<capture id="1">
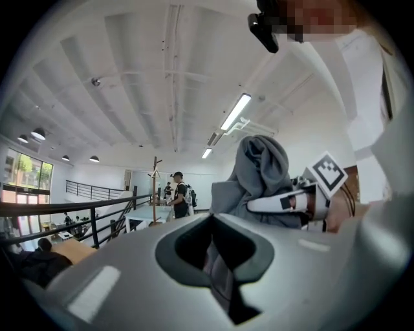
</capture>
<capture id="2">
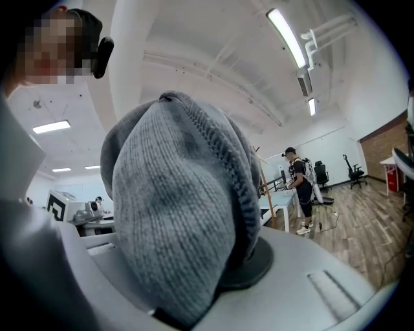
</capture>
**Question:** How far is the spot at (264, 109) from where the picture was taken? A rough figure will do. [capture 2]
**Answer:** 9 feet

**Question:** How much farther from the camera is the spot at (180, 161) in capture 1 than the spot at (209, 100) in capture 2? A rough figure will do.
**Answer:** 10 feet

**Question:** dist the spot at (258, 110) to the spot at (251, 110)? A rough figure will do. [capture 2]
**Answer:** 1 foot

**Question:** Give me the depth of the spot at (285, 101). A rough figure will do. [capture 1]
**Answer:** 6 feet

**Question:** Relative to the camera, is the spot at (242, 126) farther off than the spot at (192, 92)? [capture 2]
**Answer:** yes

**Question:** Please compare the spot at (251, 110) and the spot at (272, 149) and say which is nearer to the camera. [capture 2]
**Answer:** the spot at (251, 110)

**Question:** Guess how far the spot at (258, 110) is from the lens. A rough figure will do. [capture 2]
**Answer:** 9 feet

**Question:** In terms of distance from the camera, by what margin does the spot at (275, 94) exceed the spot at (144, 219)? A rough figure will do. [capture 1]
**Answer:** 1 foot

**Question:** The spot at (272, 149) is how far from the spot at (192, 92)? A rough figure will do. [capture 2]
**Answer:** 15 feet

